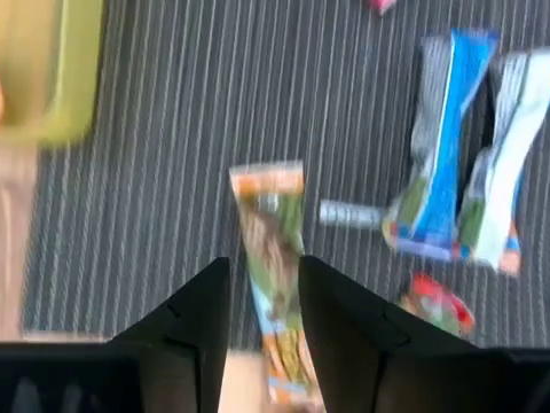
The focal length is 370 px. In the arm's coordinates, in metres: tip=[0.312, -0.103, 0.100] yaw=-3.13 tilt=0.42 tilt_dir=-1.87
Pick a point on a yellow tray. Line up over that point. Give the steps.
Yellow tray: at (39, 34)
Going straight down, the gripper lands at: (227, 252)
Offset right in the picture ≈ -0.105 m
Offset up in the picture ≈ 0.119 m
Picture right, in the arm's axes = (cos(yaw), sin(yaw)) = (cos(-3.13), sin(-3.13)) = (-1.000, -0.012)
Picture up, in the arm's axes = (-sin(yaw), cos(yaw)) = (0.012, -1.000)
Move = offset right × picture right + offset up × picture up = -0.105 × (-1.000, -0.012) + 0.119 × (0.012, -1.000) = (0.106, -0.118) m
Target = tip + move = (0.312, -0.103) + (0.106, -0.118) = (0.418, -0.221) m
Length of the move = √(0.106² + (-0.118)²) = 0.159 m
Lined up to begin with (within 0.02 m)? 0.159 ≥ 0.02, so no
